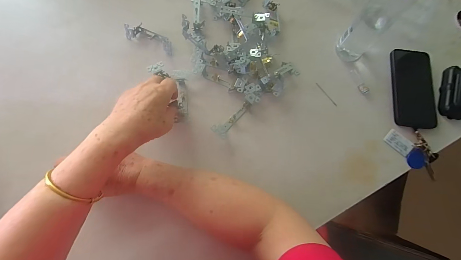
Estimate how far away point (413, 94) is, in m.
0.432
